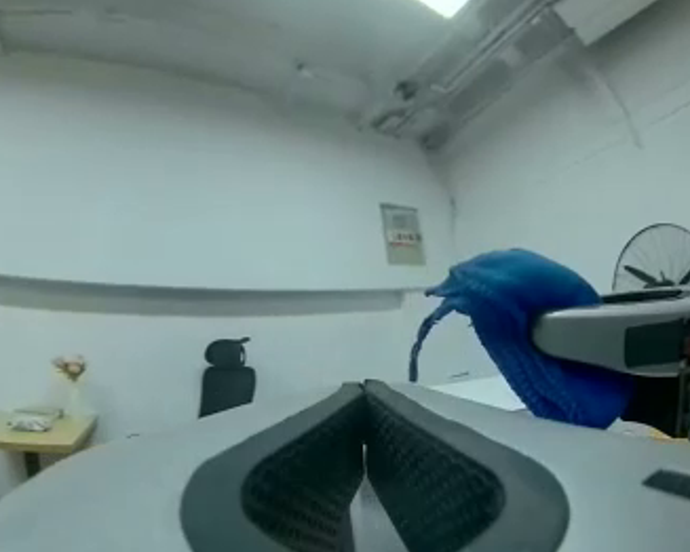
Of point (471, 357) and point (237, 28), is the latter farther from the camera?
No.
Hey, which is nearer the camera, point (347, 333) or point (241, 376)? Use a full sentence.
Looking at point (347, 333) and point (241, 376), what sits nearer the lens is point (241, 376).
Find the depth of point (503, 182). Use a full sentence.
Looking through the camera, point (503, 182) is about 2.57 metres away.
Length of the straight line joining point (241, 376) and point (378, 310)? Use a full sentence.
Measured in 3D, the distance from point (241, 376) to point (378, 310) is 1.22 metres.
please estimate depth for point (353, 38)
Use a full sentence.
Relative to the camera, point (353, 38) sits at a depth of 2.02 metres.
